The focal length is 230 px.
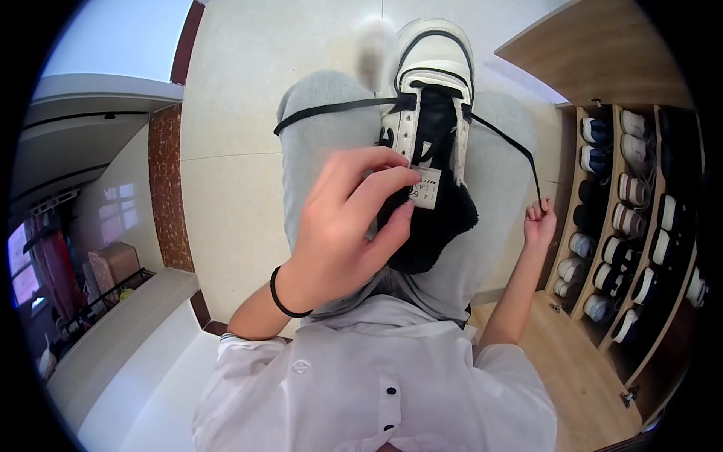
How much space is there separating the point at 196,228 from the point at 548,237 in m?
1.194

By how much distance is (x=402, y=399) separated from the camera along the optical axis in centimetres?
19.1

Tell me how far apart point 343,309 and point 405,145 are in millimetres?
281

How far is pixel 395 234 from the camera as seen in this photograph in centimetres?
17.5

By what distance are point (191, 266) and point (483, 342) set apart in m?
1.183

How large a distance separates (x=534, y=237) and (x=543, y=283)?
0.507 metres

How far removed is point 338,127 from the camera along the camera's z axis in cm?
18.6

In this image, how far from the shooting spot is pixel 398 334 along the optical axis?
0.324m

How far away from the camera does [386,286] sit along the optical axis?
39.2 centimetres

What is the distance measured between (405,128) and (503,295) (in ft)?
1.256

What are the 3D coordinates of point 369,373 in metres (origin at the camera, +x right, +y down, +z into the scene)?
(0.008, 0.169, 0.230)

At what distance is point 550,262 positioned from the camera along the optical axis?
2.324ft

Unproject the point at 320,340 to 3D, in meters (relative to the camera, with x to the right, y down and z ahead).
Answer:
(-0.056, 0.150, 0.280)

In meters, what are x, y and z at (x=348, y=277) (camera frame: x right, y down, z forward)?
(-0.011, 0.038, 0.175)

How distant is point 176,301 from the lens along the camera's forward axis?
30.82 inches

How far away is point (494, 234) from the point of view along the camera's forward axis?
236 millimetres

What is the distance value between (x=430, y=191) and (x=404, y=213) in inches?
2.19

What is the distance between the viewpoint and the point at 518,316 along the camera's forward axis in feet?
1.084
